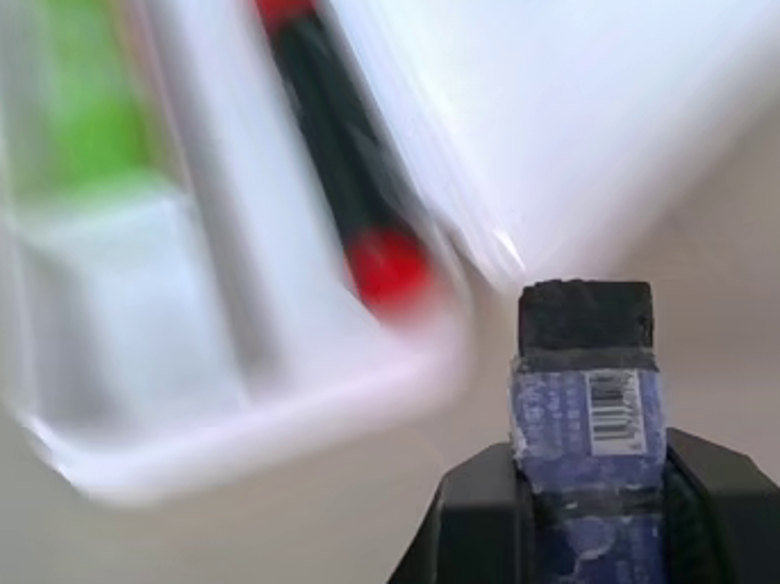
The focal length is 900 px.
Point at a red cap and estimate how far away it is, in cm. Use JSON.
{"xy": [385, 260], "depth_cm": 19.1}
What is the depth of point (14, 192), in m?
0.216
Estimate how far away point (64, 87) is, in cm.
21.9
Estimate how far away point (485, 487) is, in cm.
8.2
